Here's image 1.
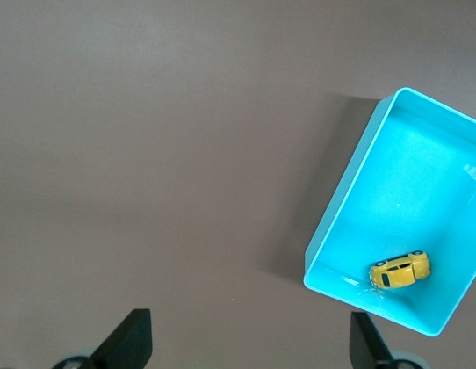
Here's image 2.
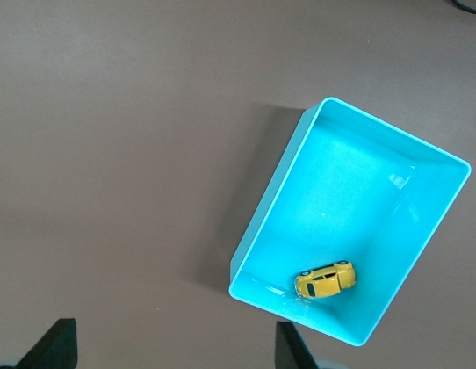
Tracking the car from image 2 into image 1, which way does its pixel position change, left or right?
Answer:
right
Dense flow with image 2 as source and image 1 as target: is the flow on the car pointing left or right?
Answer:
right
